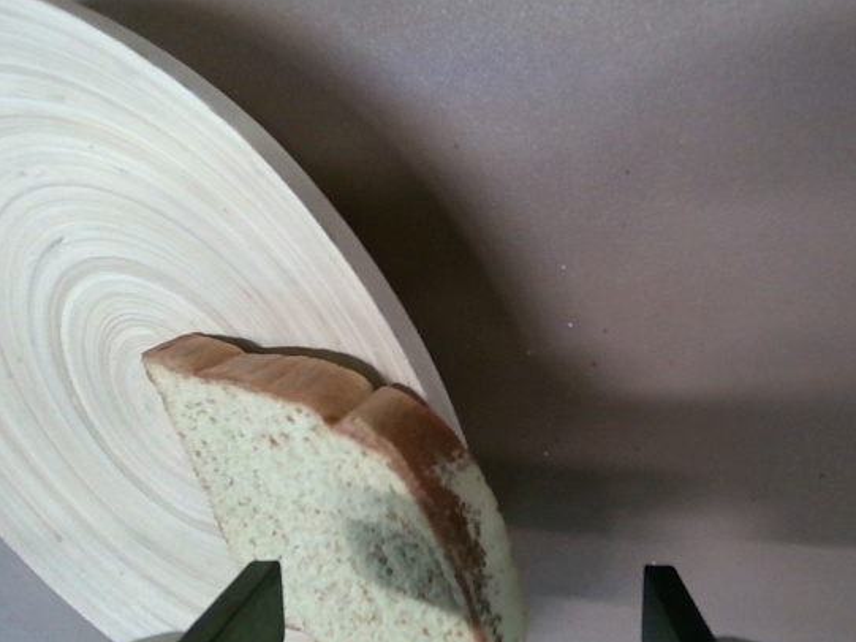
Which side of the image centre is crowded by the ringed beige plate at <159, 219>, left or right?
left
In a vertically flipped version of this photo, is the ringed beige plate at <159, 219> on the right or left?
left
